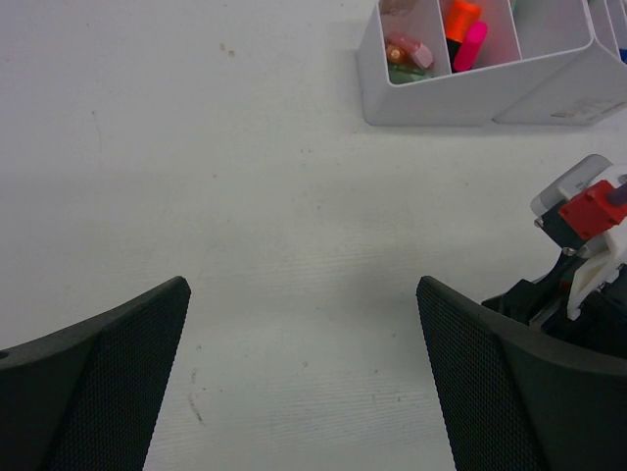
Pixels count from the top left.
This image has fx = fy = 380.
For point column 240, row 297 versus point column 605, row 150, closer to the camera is point column 240, row 297.
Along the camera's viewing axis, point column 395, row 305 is 362 mm out.
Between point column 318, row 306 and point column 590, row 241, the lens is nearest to point column 590, row 241.
